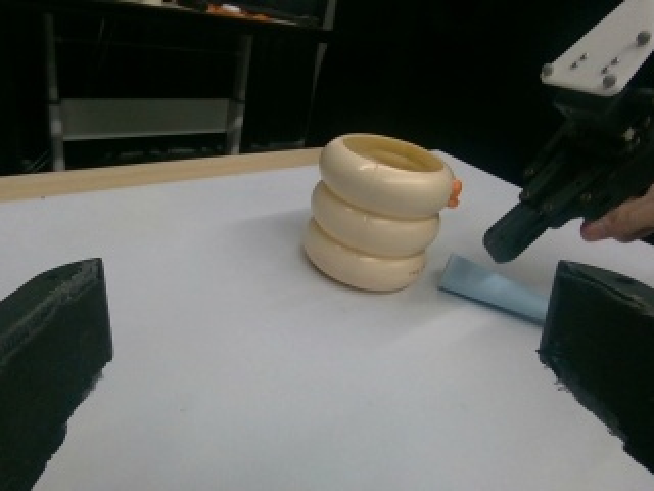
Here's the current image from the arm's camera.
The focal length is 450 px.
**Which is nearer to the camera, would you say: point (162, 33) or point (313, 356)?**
point (313, 356)

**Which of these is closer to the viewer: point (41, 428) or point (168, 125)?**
point (41, 428)

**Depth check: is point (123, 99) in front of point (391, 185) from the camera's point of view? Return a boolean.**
False

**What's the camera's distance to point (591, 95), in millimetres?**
280

